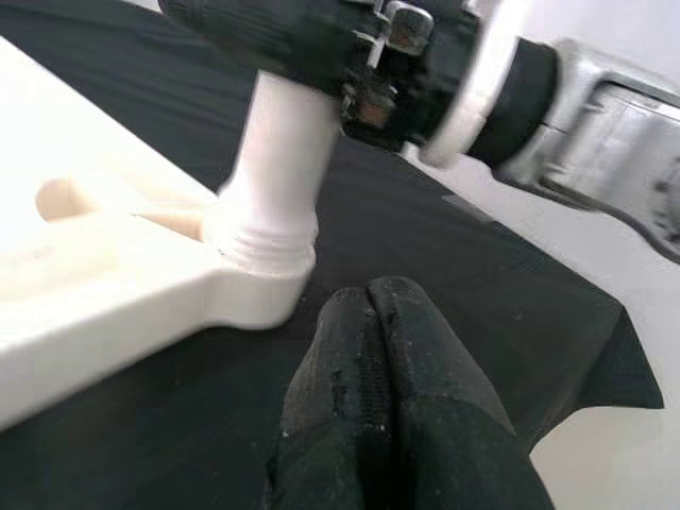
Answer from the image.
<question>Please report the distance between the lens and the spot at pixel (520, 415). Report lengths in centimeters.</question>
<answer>It's 30 cm away.</answer>
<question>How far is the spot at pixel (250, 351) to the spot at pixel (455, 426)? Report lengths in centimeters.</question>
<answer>I get 21 cm.</answer>
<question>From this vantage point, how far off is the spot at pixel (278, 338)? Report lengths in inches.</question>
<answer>Around 11 in.</answer>
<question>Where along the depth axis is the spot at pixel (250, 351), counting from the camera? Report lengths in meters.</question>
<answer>Around 0.25 m.</answer>
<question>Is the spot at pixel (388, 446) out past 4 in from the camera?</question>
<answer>no</answer>
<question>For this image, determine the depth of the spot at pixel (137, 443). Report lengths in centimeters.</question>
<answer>It's 19 cm away.</answer>
